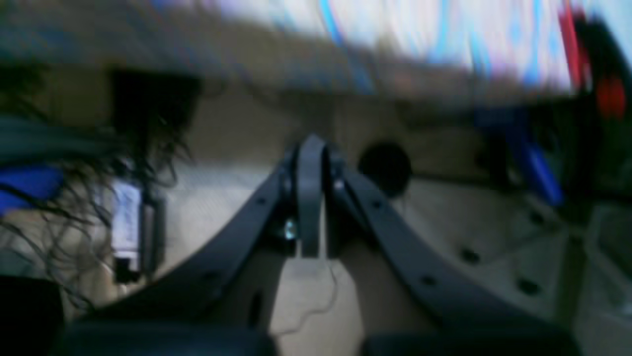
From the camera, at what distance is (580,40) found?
0.221 meters

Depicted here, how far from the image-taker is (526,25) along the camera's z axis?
19.9cm

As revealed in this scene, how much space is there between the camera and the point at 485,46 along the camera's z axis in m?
0.190

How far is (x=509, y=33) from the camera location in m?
0.195

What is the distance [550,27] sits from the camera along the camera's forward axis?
8.19 inches

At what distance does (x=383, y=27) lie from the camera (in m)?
0.171
